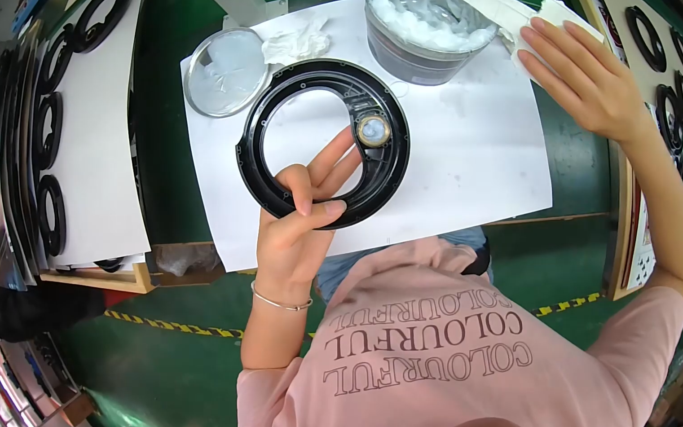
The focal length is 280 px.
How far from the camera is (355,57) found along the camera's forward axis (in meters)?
0.299

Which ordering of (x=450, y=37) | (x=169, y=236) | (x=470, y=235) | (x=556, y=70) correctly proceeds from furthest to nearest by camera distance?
(x=470, y=235), (x=169, y=236), (x=450, y=37), (x=556, y=70)

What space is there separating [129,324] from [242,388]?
170.3cm

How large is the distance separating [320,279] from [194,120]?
359 millimetres

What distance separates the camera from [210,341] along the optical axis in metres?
1.236

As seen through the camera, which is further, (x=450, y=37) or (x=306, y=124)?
(x=306, y=124)

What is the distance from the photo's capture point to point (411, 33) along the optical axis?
201 millimetres

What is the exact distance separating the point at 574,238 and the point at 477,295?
1.327 metres

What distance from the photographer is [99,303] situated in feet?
2.532

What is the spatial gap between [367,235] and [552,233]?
1258 mm

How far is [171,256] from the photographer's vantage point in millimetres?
860

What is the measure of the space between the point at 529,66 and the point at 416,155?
0.561ft

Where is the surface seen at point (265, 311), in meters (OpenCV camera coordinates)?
(-0.082, 0.105, 0.277)

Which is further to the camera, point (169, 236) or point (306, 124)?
point (169, 236)

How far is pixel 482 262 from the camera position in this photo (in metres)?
0.400

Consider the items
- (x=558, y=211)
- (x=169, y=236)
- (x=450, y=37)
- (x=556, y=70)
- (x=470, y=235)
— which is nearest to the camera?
(x=556, y=70)

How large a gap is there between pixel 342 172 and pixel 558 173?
0.310m

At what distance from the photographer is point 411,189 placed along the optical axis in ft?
1.050

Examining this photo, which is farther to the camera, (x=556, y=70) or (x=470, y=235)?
(x=470, y=235)

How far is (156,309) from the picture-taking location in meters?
1.239

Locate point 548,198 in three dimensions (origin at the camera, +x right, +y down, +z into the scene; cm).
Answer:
(28.6, -2.5, 30.4)

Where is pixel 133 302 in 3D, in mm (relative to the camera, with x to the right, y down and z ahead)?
(-1244, 518, 1245)

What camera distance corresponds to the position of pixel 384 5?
0.655 feet
